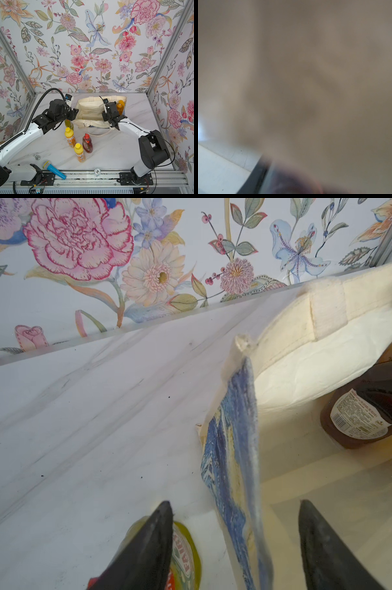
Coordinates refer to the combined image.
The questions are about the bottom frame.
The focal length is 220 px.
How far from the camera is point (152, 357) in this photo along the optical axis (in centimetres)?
45.7

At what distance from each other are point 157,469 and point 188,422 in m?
0.08

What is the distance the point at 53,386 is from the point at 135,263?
25.4 cm

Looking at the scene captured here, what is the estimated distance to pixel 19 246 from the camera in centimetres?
37.7

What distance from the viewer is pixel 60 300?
1.482 feet

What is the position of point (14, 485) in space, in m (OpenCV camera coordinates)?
(-0.249, 0.121, 0.368)

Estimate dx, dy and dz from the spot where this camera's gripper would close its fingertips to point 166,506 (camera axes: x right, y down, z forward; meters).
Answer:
(-0.029, -0.005, 0.001)

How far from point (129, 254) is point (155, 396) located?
242mm

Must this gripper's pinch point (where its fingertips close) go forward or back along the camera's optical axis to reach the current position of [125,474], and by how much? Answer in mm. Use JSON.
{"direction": "forward", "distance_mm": 262}

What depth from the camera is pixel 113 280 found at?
447mm

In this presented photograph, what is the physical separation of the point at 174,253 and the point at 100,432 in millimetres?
334

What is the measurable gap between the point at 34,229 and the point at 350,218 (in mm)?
640

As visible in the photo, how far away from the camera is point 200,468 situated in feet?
1.13

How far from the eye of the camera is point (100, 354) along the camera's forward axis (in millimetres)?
469

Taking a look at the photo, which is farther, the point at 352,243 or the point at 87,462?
the point at 352,243

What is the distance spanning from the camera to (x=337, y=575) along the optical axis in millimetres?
56

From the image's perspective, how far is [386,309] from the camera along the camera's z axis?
150 millimetres

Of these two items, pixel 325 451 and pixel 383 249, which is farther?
pixel 383 249

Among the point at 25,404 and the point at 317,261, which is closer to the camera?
the point at 25,404

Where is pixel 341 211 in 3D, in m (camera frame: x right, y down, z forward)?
(0.339, -0.402, 0.452)

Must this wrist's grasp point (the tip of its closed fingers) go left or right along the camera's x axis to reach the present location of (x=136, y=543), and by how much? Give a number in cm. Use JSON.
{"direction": "left", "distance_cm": 3.7}

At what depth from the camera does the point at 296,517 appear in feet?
0.90

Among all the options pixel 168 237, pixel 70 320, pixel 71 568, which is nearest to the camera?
pixel 71 568

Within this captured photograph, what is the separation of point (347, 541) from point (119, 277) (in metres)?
0.53

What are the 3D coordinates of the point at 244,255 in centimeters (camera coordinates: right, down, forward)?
(11.1, -29.2, 47.7)

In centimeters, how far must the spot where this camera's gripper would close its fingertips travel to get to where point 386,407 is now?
23.3

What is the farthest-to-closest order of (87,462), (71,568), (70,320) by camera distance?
(70,320)
(87,462)
(71,568)
